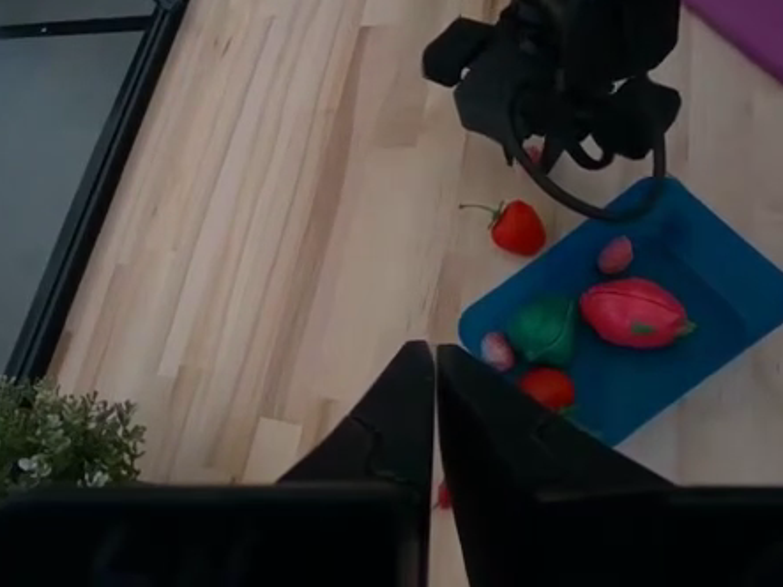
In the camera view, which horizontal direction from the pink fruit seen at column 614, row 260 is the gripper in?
Left
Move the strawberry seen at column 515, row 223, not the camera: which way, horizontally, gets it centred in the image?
Left
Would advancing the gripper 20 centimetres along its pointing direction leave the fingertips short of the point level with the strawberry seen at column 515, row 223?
Yes
